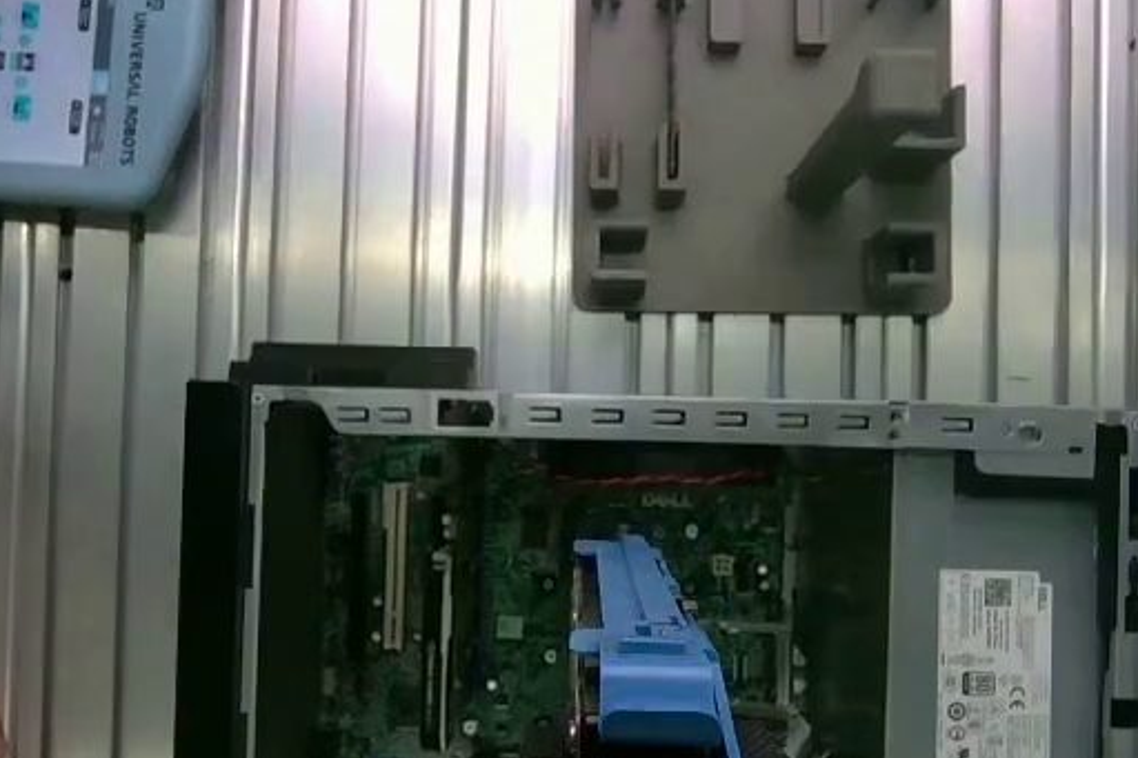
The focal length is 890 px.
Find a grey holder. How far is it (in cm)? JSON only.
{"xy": [772, 116], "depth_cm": 48.5}
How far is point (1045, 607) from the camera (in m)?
0.33
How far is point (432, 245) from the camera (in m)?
0.49
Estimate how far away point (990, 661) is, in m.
0.33
